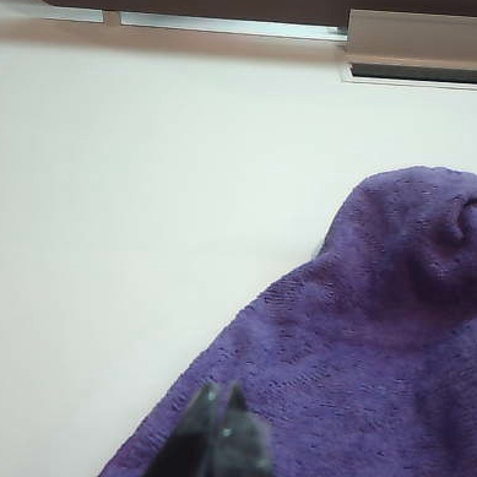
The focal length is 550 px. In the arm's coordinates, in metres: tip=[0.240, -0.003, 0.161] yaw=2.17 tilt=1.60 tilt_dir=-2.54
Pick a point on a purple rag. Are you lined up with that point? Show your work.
Purple rag: at (401, 354)
Spot straight below the gripper: below the picture
Offset right in the picture ≈ 0.077 m
Offset up in the picture ≈ 0.143 m
Picture right, in the arm's axes = (cos(yaw), sin(yaw)) = (cos(2.17), sin(2.17)) = (-0.564, 0.826)
Picture up, in the arm's axes = (-sin(yaw), cos(yaw)) = (-0.826, -0.564)
Move = offset right · picture right + offset up · picture up = 0.077 · (-0.564, 0.826) + 0.143 · (-0.826, -0.564) = (-0.162, -0.017) m
New position = tip + move = (0.240, -0.003) + (-0.162, -0.017) = (0.078, -0.020) m
Distance to move = √((-0.162)² + (-0.017)²) = 0.163 m
Lined up (within 0.02 m)? 0.163 ≥ 0.02, so no
